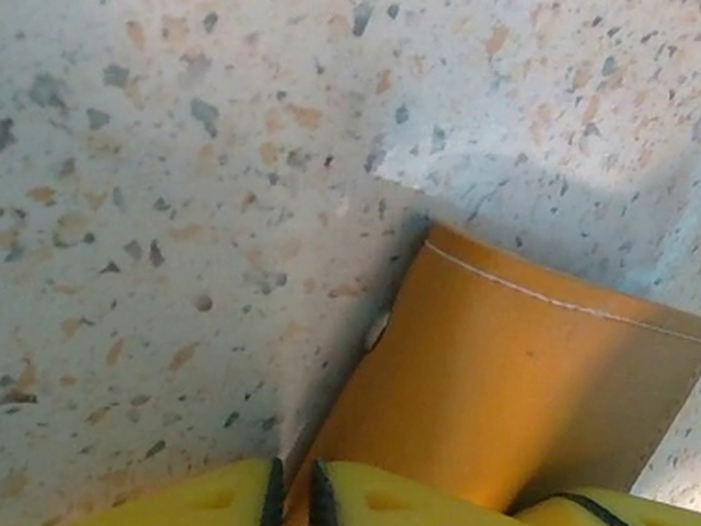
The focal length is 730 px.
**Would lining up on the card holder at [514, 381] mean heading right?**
yes

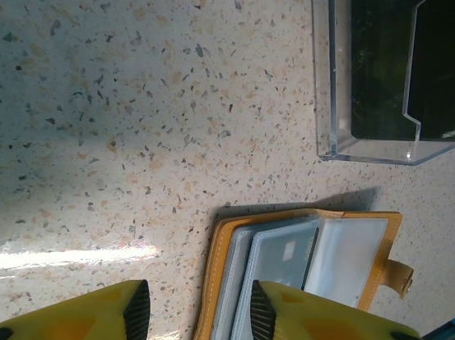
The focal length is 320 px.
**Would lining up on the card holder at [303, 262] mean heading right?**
yes

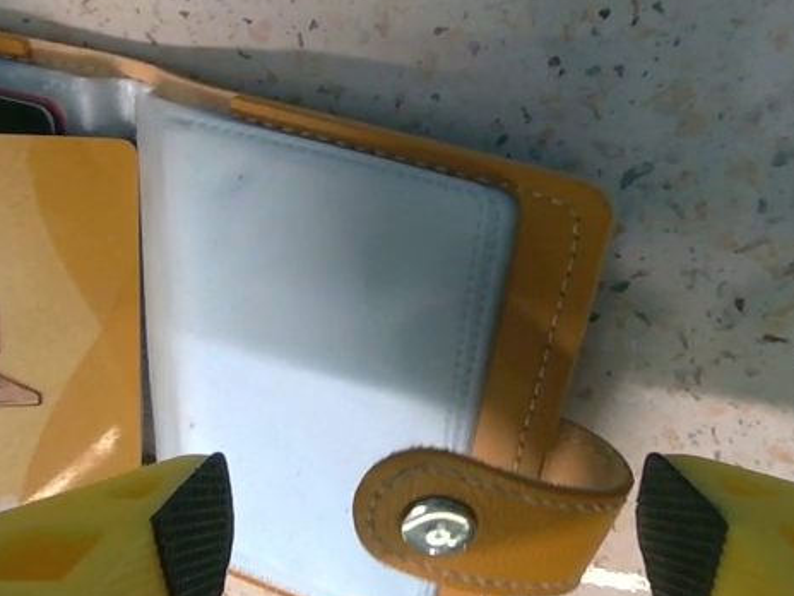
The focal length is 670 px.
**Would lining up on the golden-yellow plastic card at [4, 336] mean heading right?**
no

